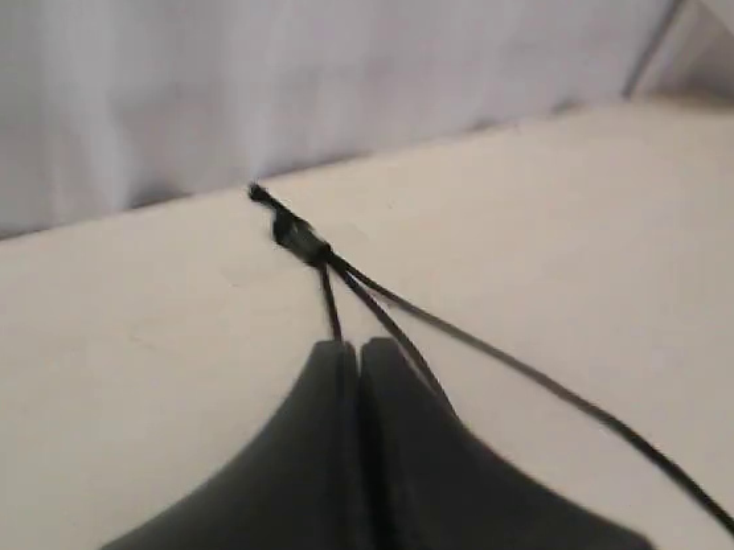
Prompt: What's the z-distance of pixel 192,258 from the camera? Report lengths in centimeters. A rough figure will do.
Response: 54 cm

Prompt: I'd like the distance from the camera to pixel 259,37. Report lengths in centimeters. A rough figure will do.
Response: 56 cm

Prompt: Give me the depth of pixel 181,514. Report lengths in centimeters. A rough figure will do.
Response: 6 cm

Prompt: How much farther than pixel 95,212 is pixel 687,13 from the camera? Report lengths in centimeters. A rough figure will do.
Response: 37 cm

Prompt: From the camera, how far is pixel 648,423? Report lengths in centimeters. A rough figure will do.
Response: 48 cm

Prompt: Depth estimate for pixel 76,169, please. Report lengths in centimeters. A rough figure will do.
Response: 53 cm

